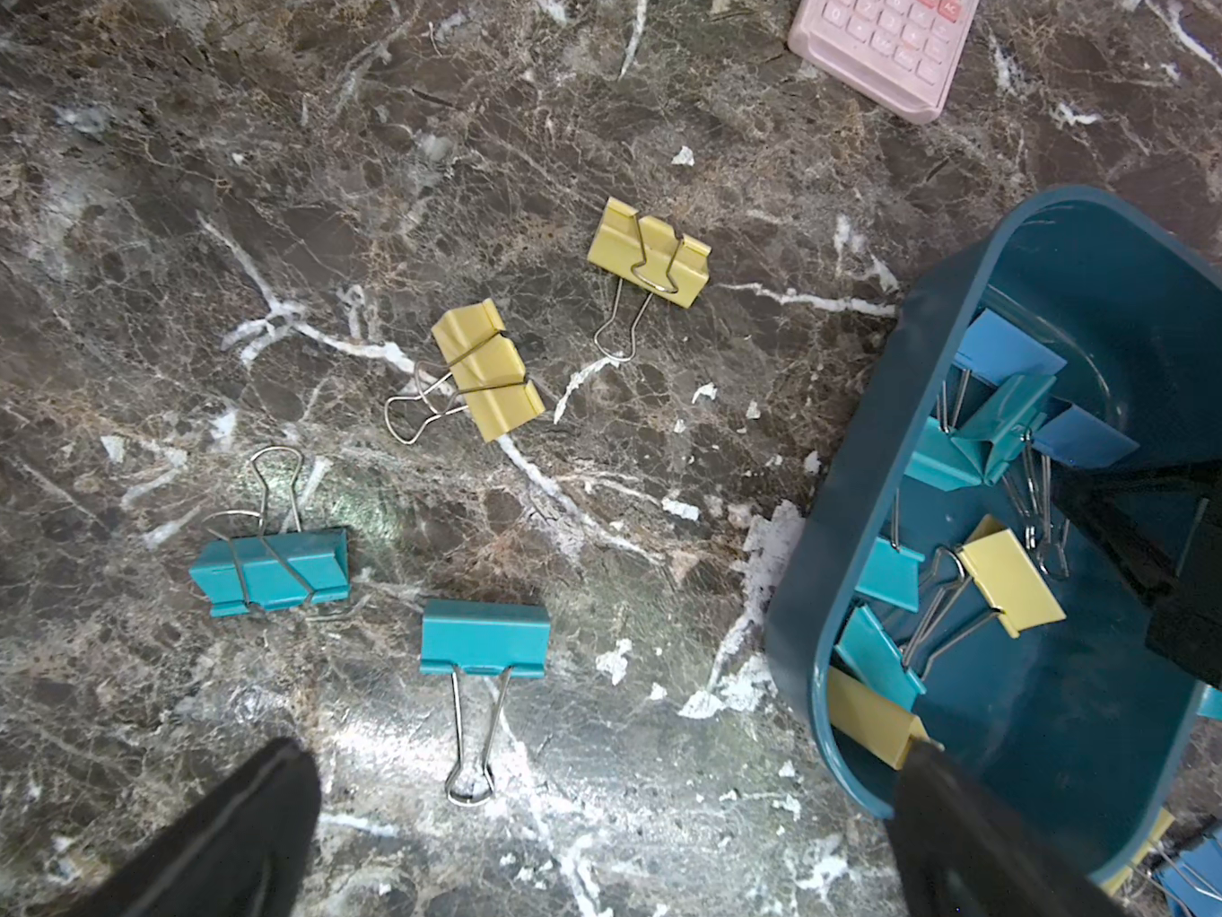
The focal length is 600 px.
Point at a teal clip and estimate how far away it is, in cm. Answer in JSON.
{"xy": [274, 572], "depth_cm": 22.5}
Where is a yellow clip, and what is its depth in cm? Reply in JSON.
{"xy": [867, 717], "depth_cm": 24.5}
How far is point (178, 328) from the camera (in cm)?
23.6
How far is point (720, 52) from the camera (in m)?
0.280
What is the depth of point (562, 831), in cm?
25.9
